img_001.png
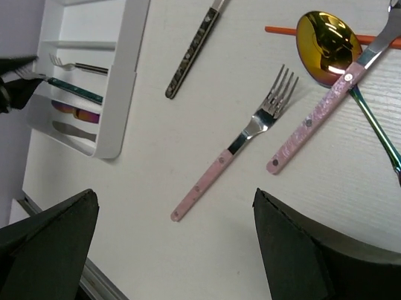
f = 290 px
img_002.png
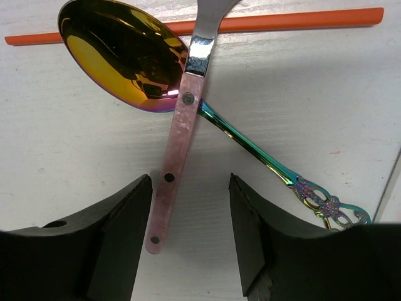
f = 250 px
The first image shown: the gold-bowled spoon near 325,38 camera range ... 24.0 cm
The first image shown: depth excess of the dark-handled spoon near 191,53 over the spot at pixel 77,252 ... 23.0 cm
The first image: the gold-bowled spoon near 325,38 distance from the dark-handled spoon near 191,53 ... 15.7 cm
